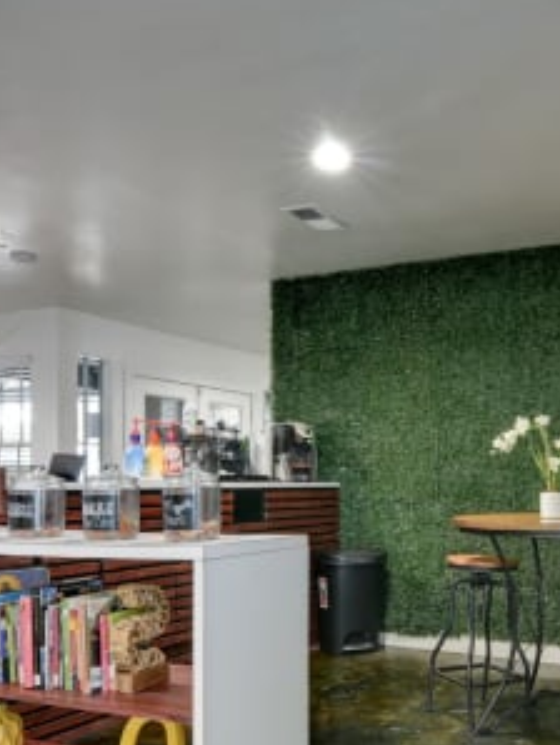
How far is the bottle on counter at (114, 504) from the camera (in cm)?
220.5
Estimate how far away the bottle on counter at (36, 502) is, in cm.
223.0
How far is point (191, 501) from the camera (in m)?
2.07
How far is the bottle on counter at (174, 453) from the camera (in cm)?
421.9
